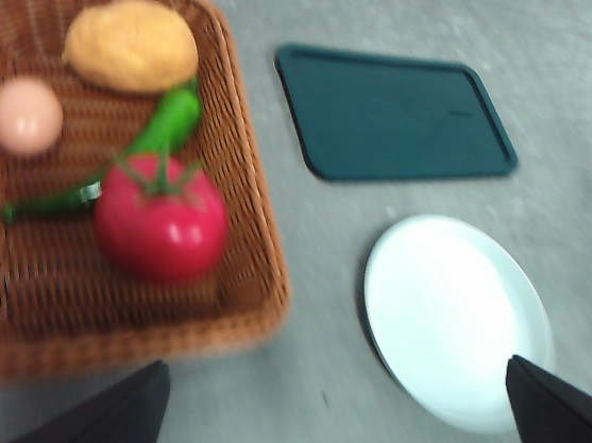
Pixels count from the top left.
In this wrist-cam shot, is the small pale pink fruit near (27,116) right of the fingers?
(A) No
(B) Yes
A
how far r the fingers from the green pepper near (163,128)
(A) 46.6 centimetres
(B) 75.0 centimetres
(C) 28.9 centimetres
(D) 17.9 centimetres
C
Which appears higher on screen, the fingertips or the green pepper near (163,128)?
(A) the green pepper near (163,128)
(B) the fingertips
A
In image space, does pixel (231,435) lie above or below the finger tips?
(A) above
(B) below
B
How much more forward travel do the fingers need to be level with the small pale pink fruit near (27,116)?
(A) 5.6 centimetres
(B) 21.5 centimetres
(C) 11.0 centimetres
B
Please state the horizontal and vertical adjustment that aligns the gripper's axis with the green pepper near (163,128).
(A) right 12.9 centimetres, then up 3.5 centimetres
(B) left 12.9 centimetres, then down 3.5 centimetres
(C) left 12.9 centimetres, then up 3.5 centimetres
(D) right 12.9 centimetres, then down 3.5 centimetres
C
